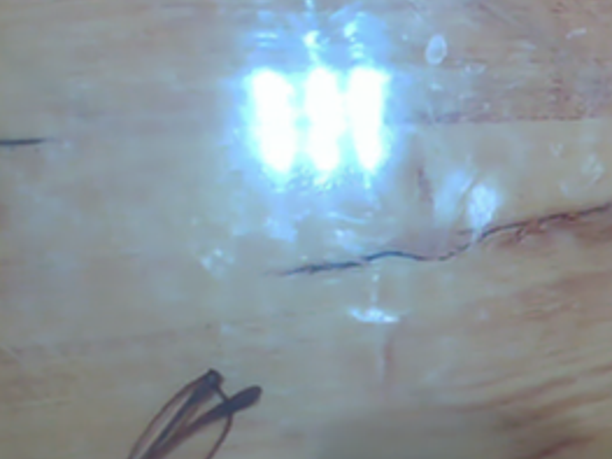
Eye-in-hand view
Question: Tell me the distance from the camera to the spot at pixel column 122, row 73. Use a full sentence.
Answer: As far as I can tell, the spot at pixel column 122, row 73 is 43.3 centimeters from the camera.

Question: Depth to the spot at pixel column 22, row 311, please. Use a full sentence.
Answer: The spot at pixel column 22, row 311 lies at roughly 43.1 centimeters from the camera.

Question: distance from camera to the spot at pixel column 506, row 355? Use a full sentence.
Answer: The distance between the lens and the spot at pixel column 506, row 355 is 42.4 centimeters.

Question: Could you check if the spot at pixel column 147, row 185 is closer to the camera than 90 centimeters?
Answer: Yes

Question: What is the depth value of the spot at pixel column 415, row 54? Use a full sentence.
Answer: The estimated depth of the spot at pixel column 415, row 54 from the camera is 43.0 centimeters.

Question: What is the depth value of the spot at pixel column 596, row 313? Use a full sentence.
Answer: The range from the camera to the spot at pixel column 596, row 313 is 42.3 centimeters.

